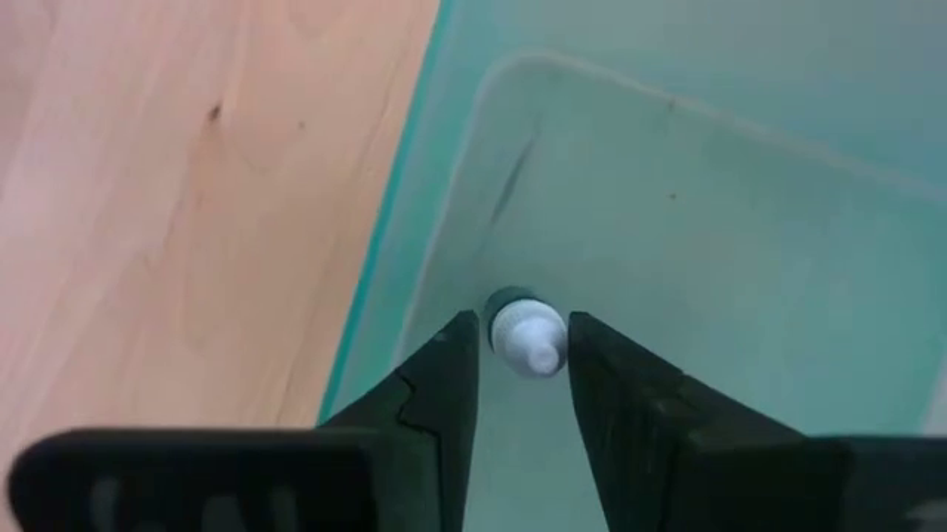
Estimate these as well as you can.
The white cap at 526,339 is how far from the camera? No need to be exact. 0.11 m
